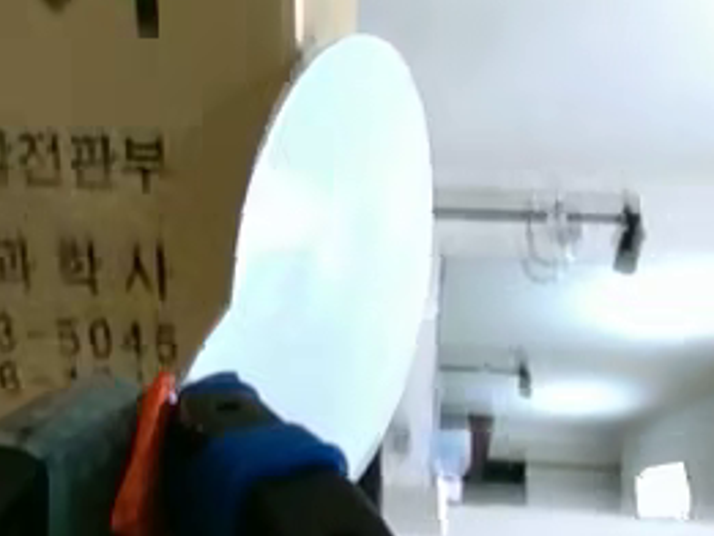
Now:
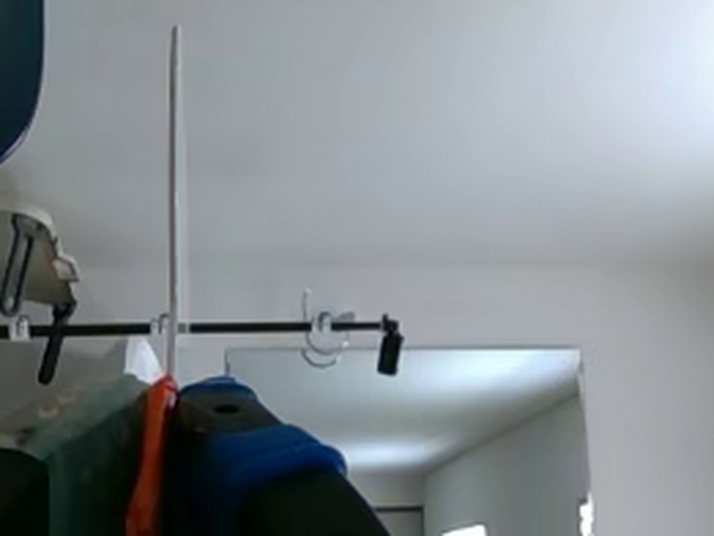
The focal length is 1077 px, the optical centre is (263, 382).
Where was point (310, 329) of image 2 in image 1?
[544, 219]
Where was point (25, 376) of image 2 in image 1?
hidden
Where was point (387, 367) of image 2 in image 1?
[624, 265]
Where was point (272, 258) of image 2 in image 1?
[498, 161]
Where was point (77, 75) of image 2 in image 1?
out of view
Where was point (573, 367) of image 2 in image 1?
out of view
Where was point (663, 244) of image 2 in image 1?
out of view
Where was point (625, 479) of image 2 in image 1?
out of view
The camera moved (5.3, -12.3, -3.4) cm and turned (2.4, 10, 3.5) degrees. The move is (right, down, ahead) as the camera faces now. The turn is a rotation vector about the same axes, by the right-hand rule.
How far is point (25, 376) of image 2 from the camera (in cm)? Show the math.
Match in image 1: hidden, so can't triangulate
Estimated depth: about 246.9 cm
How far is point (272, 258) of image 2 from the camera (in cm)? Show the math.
Match in image 1: (498, 161)
Lens distortion: small
Without the rotation = (498, 161) rotated by (-2.4, -10, -3.5) degrees = (293, 204)
Shift in y = 204 - 258 = -54 px
Pixels from centre = 204 - 382 = -178 px
Depth = (focal length * move down - pixels from centre * move ahead) / shift = (1077 * (-12.3) - (-178) * (-3.4)) / (-54) = (-13247.1 - 605.2) / (-54) = -13852.3 / (-54) = 256.5 cm
